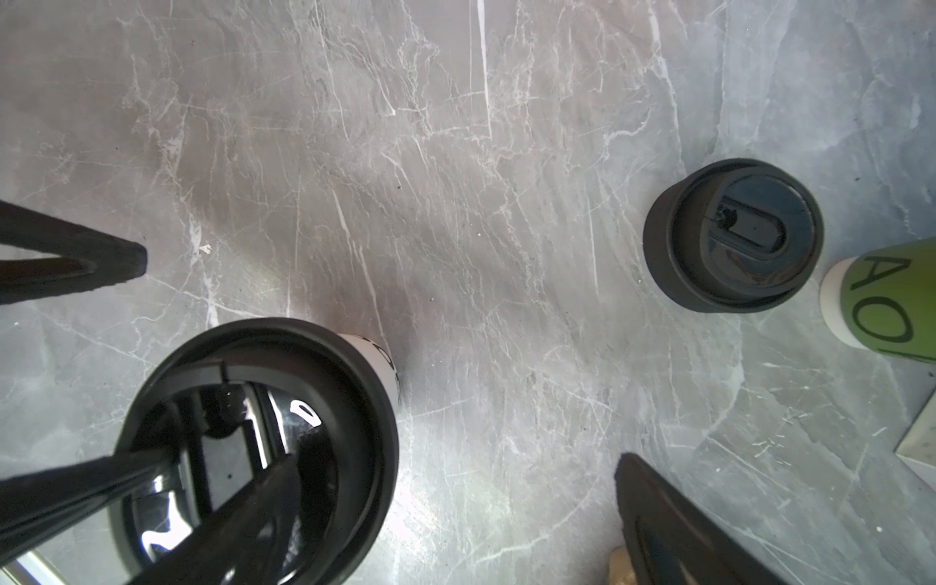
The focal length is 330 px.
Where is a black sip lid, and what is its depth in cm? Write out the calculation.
Position in the image: (732, 228)
Edge pixels: (733, 159), (733, 312)
Size in pixels = 312 - 159 = 153 px
Actual size ≈ 8.8 cm
Depth = focal length · actual size / size in pixels = 330 · 8.8 / 153 = 19.0 cm
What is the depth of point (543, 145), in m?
0.232
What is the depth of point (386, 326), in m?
0.220
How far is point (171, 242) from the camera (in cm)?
22.0
